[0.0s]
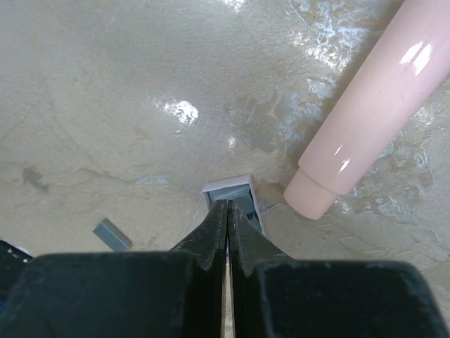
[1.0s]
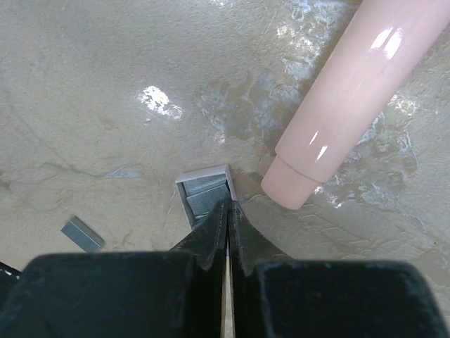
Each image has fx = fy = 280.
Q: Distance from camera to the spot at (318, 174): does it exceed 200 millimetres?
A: No
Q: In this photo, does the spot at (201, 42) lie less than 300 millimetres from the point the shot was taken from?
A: Yes
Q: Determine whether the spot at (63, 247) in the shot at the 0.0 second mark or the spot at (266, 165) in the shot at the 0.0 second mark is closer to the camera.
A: The spot at (266, 165) in the shot at the 0.0 second mark
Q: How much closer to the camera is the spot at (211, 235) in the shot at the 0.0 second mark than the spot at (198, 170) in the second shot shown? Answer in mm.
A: 70 millimetres
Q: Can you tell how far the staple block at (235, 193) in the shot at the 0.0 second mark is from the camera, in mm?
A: 169 millimetres
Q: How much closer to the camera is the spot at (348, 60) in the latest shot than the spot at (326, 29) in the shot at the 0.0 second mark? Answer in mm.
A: 27 millimetres
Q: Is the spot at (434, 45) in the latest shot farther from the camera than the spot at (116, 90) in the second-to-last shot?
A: No
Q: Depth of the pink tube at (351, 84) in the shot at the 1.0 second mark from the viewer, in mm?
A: 114 millimetres
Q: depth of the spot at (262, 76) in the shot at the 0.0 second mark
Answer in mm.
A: 153 millimetres
